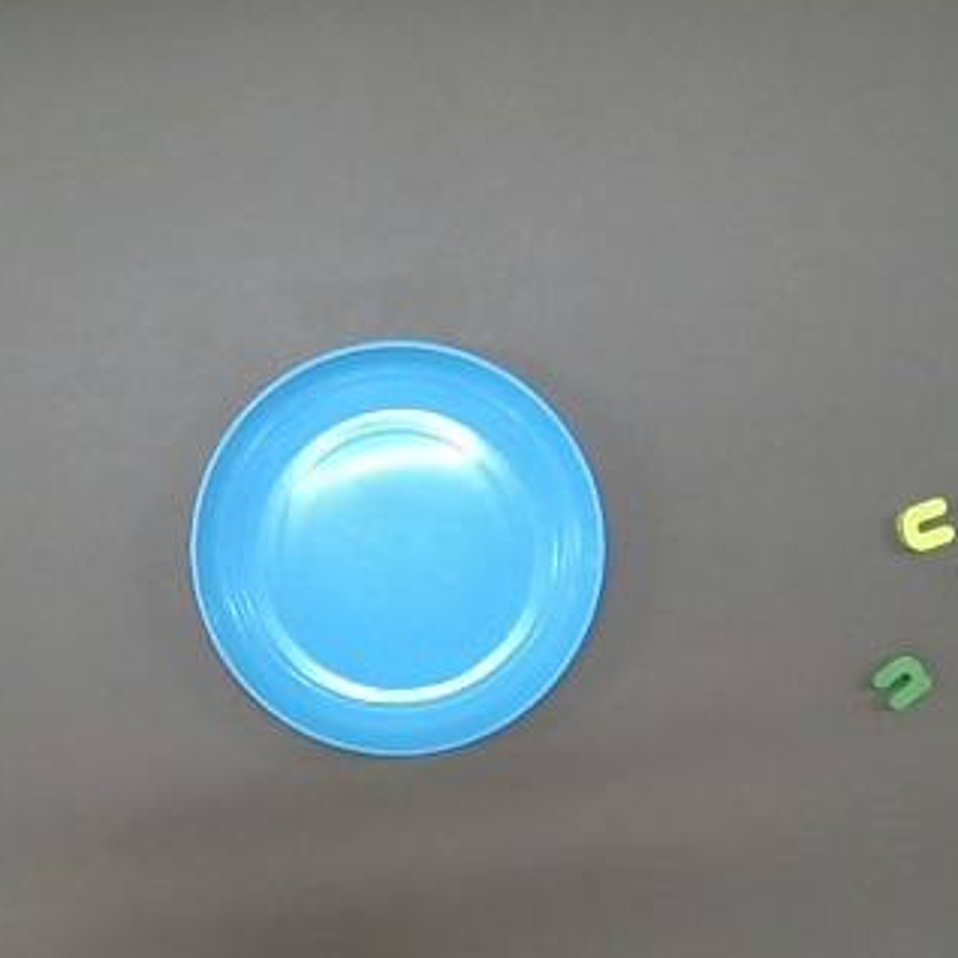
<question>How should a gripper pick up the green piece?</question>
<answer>Close the jaws gently across its curved body from above, keeping clear of the yellow piece nearby.</answer>
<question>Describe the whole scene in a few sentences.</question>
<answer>A round, shiny blue plate sits on a plain grey-brown surface. Near the right edge are two small U-shaped pieces, one yellow and one green. The rest of the surface is bare.</answer>
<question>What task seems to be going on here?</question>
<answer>It looks like a pick-and-place setup, perhaps moving the small pieces onto the round dish, though no action is visible yet.</answer>
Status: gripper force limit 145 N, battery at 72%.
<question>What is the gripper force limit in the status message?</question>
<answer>145 N</answer>
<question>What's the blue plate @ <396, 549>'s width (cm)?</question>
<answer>Approximately 19.9 cm.</answer>
